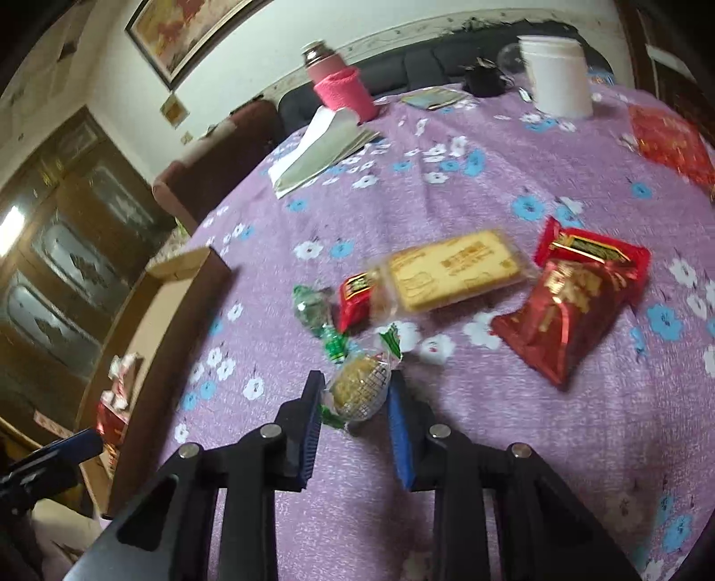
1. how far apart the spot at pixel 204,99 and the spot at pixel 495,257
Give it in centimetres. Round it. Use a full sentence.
Going straight from the spot at pixel 204,99 to the spot at pixel 495,257 covers 243 centimetres.
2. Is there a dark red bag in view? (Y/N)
Y
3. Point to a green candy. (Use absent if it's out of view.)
312,308
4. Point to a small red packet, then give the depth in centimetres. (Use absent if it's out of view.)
355,299, 15 centimetres
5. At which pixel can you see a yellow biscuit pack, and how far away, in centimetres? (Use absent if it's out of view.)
452,272, 13 centimetres
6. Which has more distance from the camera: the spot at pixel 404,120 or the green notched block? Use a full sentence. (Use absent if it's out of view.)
absent
